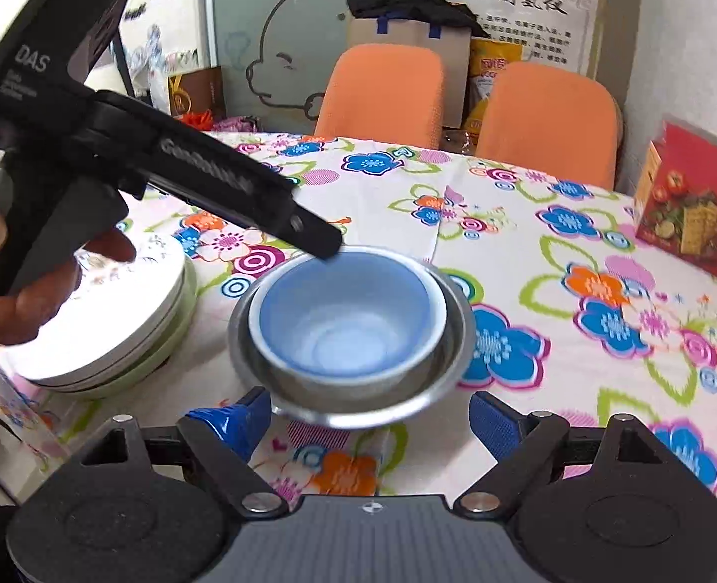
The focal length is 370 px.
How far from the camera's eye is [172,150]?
0.10 meters

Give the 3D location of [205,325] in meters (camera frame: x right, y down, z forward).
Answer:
(-0.120, 0.026, 0.274)

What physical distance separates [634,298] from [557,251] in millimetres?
96

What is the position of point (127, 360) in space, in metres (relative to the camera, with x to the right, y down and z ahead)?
(-0.154, 0.044, 0.210)

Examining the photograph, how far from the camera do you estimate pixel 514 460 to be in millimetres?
67

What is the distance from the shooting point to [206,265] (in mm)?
335

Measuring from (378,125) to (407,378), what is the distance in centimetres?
91.1

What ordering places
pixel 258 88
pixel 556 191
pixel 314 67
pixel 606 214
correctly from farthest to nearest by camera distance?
pixel 258 88
pixel 314 67
pixel 556 191
pixel 606 214

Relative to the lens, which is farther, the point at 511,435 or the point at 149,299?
the point at 149,299

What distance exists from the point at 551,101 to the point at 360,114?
1.698 ft

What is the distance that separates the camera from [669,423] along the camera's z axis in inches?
7.28

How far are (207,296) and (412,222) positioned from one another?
217mm

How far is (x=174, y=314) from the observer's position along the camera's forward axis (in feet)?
0.80

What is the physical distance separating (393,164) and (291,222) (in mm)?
402

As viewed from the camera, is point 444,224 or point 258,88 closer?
point 444,224

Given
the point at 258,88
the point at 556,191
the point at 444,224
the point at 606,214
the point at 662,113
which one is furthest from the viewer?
the point at 258,88

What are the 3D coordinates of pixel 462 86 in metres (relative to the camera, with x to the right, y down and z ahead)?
(0.333, -0.680, 1.064)

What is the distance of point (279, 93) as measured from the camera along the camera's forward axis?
1574mm

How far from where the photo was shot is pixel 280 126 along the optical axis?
1.69 metres

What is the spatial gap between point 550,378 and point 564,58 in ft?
4.38

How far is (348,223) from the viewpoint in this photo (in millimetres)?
385

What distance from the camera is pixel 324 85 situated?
1.48m

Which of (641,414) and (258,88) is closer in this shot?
(641,414)
